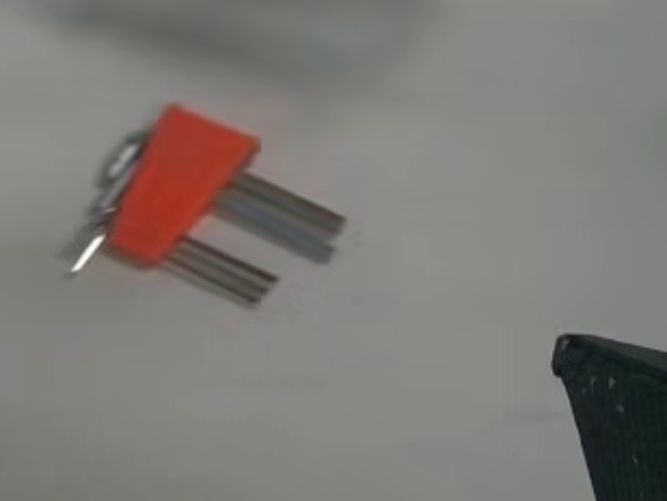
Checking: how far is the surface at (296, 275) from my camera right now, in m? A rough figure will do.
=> 0.22 metres
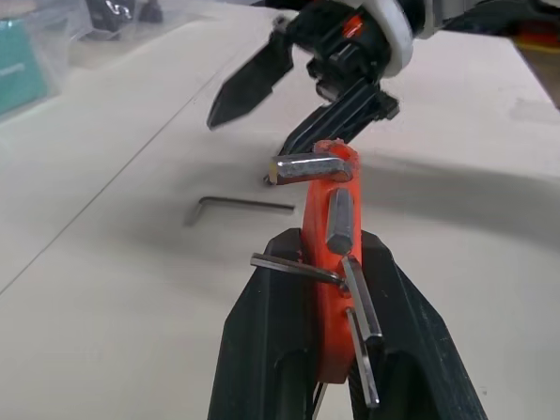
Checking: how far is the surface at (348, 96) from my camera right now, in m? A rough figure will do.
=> 0.19 metres
